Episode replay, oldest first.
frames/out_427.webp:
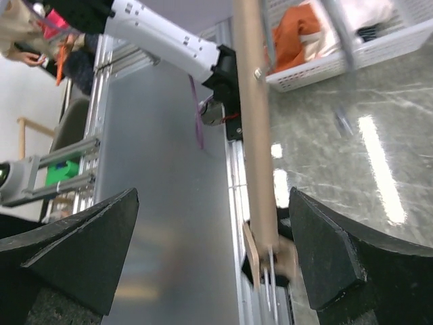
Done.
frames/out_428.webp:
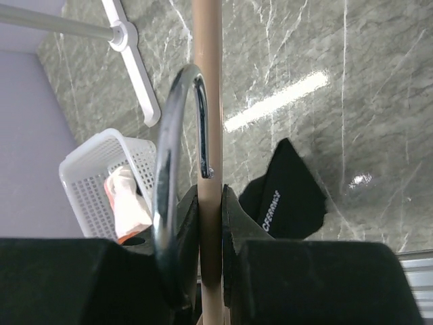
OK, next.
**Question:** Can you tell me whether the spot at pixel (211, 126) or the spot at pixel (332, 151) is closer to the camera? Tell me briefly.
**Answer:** Going with the spot at pixel (211, 126).

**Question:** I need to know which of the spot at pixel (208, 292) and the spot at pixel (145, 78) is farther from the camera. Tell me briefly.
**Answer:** The more distant is the spot at pixel (145, 78).

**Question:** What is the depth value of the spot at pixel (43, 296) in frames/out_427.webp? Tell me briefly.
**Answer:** That's 72 mm.

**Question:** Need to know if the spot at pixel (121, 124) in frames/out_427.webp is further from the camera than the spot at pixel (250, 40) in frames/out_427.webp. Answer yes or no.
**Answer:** Yes.

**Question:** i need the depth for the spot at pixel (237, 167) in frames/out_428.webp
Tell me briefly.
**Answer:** Close to 479 mm.

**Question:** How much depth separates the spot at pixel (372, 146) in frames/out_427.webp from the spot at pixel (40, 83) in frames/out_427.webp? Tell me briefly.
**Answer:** It's 1435 mm deeper.

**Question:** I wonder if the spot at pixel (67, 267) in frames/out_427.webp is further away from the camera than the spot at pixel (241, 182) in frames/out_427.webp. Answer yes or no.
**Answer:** No.

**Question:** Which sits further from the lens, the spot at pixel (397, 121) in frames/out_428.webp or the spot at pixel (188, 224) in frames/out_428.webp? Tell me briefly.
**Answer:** The spot at pixel (397, 121) in frames/out_428.webp is deeper.

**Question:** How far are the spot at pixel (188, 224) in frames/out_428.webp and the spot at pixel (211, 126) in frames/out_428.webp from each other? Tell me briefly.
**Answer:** Somewhere around 39 mm.

